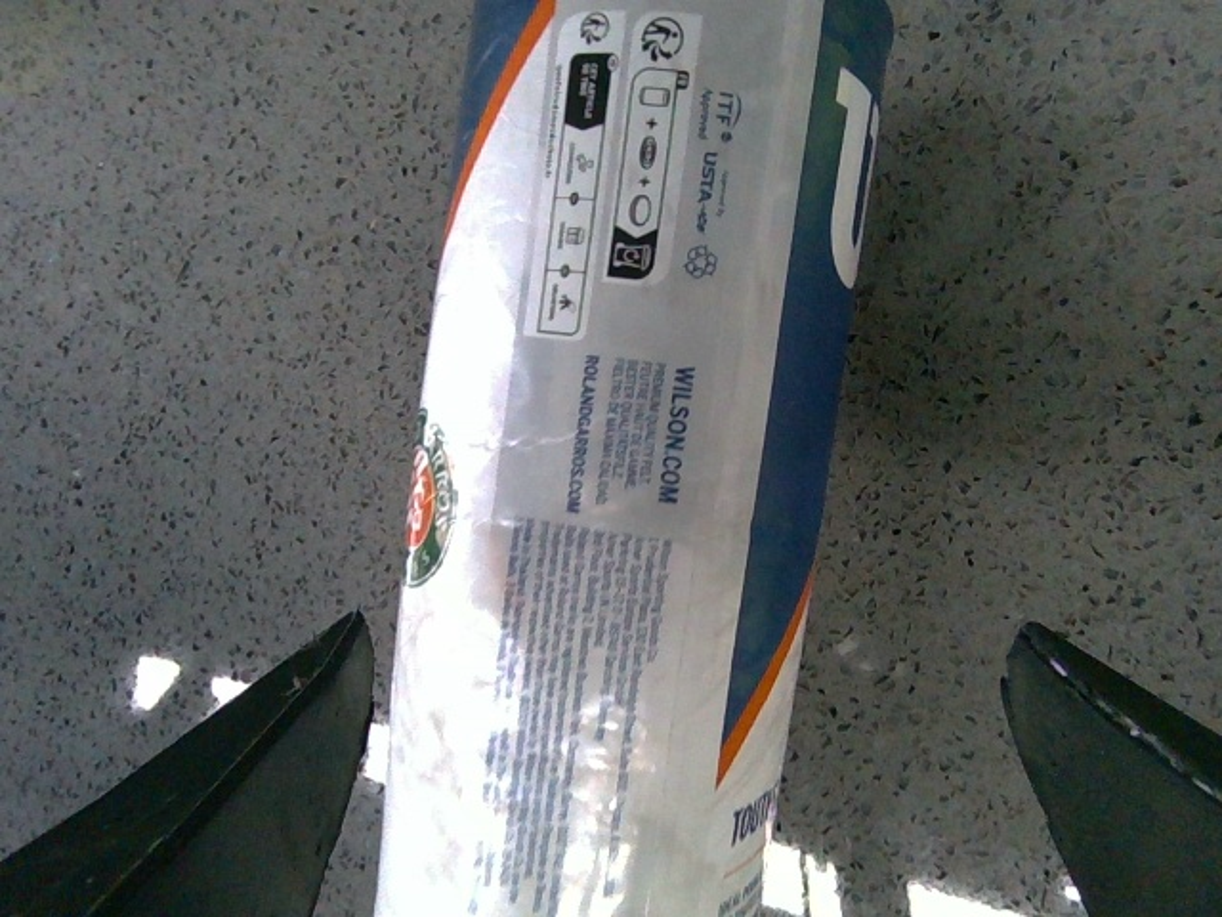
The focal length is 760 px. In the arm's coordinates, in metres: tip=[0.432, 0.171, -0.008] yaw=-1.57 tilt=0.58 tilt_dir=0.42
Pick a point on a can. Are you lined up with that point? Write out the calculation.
Can: pixel (663, 163)
Going straight down, the gripper lands at: (671, 638)
Error right in the image ≈ -0.001 m
Error up in the image ≈ 0.060 m
Image right, in the arm's axes = (cos(yaw), sin(yaw)) = (cos(-1.57), sin(-1.57)) = (0.001, -1.000)
Image up, in the arm's axes = (-sin(yaw), cos(yaw)) = (1.000, 0.001)
Move = error right × image right + error up × image up = -0.001 × (0.001, -1.000) + 0.060 × (1.000, 0.001) = (0.060, 0.001) m
New position = tip + move = (0.432, 0.171) + (0.060, 0.001) = (0.492, 0.172) m
Distance to move = √(0.060² + 0.001²) = 0.060 m
Lined up (within 0.02 m)? 0.060 ≥ 0.02, so no
